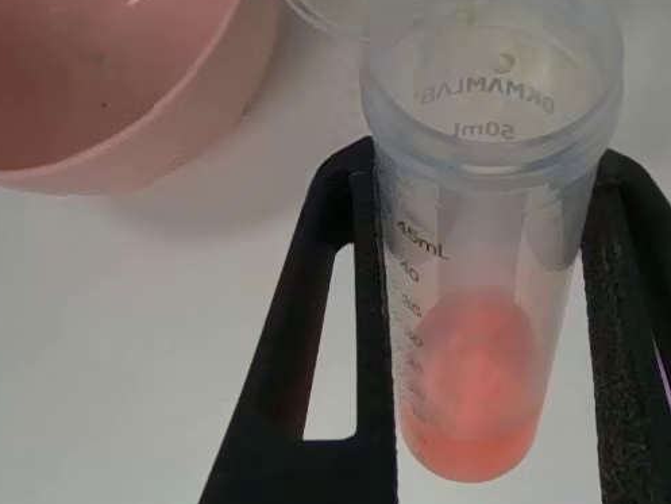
The depth of the surface at (177, 260) is 349 mm.
Measured point to point, the surface at (335, 203) and the surface at (2, 253) are 298 mm apart.
The camera's distance to the surface at (274, 480) comes out to 79 mm.
The actual distance between the surface at (250, 433) and the surface at (130, 257) is close to 284 mm.
The surface at (143, 89) lies at roughly 369 mm from the camera.
